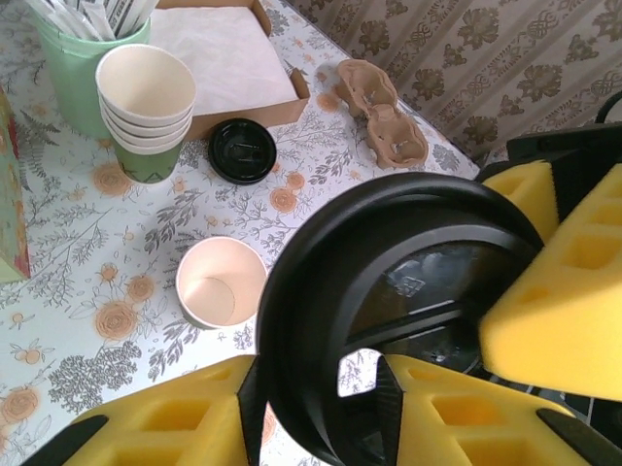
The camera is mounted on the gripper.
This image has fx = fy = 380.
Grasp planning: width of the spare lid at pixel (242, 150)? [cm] 9.2 centimetres
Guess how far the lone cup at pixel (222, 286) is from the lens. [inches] 18.3 inches
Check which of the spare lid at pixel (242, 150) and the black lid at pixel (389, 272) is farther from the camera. The spare lid
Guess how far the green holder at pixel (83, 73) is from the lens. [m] 0.378 metres
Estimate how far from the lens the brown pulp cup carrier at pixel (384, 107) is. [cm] 63.5 centimetres
